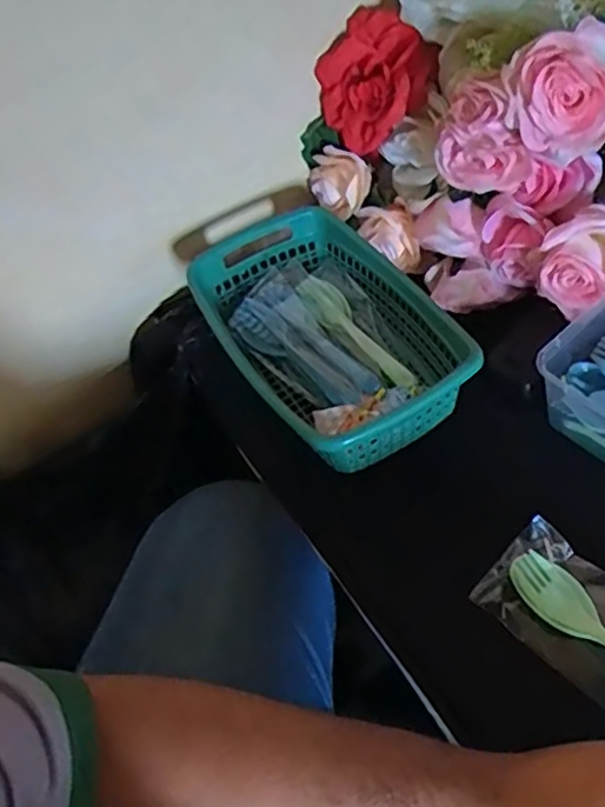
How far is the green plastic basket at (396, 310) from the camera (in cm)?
57.2
